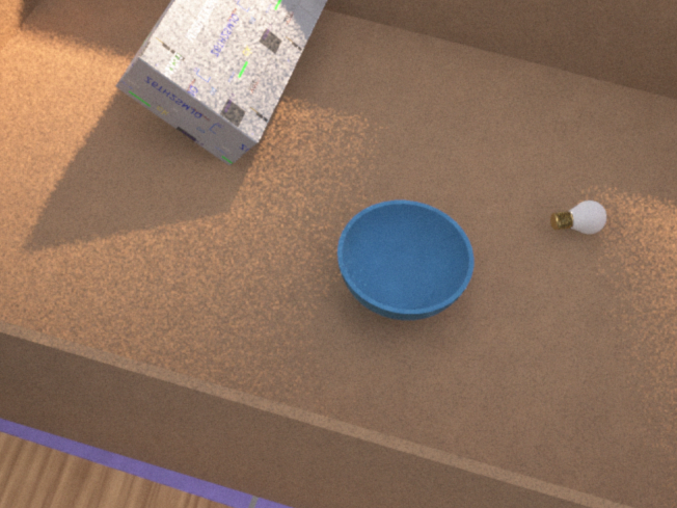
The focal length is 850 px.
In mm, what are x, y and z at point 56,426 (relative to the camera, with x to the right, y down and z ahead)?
(-153, 94, 469)

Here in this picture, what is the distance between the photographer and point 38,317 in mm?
521

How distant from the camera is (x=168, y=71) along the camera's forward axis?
21.39 inches

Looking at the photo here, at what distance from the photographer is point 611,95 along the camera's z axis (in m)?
0.66

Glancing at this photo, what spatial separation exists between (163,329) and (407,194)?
0.624 ft

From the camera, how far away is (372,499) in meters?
0.42

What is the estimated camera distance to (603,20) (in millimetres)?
622

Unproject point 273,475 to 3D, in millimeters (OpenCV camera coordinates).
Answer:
(-33, 112, 432)

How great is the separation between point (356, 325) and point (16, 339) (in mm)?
211

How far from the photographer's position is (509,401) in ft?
1.66

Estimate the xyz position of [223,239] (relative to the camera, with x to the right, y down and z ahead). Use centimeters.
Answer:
(-7.5, -1.0, 56.0)

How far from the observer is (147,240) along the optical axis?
0.56m

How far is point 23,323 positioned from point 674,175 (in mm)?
457

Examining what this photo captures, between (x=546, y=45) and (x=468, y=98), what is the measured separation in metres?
0.08

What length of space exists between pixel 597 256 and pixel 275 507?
0.27m

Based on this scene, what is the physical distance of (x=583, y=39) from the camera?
641 mm

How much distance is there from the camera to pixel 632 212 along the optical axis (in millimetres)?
592
